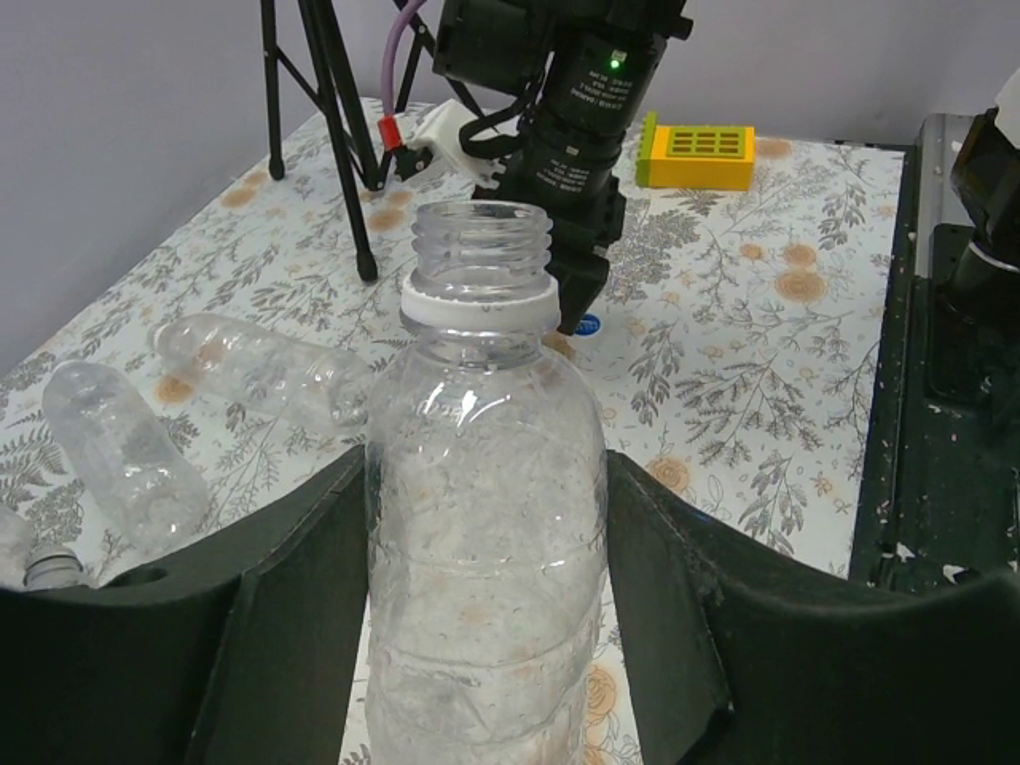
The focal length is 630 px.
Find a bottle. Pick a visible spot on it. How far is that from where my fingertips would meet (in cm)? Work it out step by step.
Where the fingertips would meet: pixel (491, 464), depth ≈ 14.9 cm
Bottle: pixel (486, 447), depth ≈ 12.0 cm
Ahead = object depth − fingertip depth = 12.0 − 14.9 = -2.9 cm
Right of the fingertips ≈ -0.1 cm
Down from the fingertips ≈ -0.7 cm
Straight-line distance = √(ahead² + right² + down²) = √((-2.9)² + (-0.1)² + (-0.7)²) = 3.0 cm
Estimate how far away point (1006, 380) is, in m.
0.43
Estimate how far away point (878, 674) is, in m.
0.04
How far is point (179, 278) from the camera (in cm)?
63.5
